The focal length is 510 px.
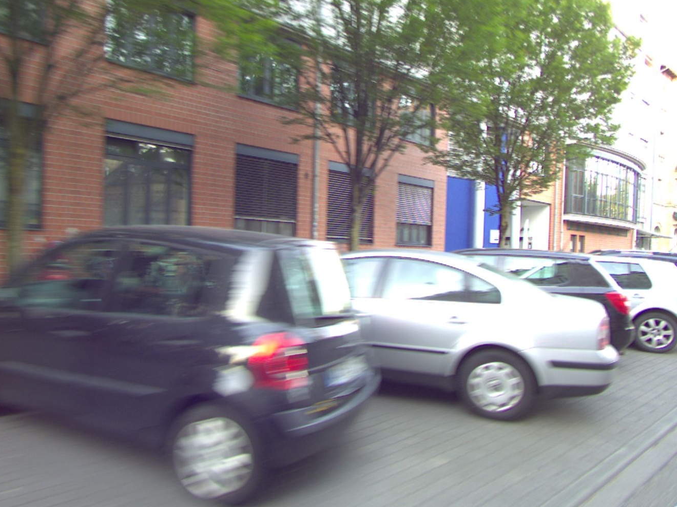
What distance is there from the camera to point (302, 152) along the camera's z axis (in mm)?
15420

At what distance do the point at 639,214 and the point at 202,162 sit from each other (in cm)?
3413

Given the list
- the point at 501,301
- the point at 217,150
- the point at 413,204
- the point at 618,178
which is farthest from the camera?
the point at 618,178

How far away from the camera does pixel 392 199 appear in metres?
18.7

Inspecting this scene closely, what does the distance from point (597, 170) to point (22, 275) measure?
36.0 metres

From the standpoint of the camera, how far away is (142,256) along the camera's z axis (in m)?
3.28

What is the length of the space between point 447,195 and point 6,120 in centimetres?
1928

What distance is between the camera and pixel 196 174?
41.9ft

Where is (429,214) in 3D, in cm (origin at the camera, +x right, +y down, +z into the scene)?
(350, -148, 2053)

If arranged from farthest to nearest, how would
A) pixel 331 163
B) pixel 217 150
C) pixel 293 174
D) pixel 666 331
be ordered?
1. pixel 331 163
2. pixel 293 174
3. pixel 217 150
4. pixel 666 331

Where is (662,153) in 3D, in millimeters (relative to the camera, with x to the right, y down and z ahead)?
(24957, -7539, 43174)

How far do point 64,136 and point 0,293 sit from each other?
8175 millimetres

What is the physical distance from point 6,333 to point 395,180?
53.2 feet

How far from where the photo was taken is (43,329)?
11.1 feet

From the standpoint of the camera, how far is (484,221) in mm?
23874

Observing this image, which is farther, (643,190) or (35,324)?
(643,190)

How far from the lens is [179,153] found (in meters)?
14.2

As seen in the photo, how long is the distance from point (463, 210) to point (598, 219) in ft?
40.7

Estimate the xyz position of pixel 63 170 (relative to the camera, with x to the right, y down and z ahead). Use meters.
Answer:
(-5.90, -1.71, 10.35)

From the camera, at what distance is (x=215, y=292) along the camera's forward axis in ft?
9.77

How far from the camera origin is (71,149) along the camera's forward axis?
1046 centimetres

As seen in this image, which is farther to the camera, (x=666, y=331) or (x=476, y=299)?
(x=666, y=331)
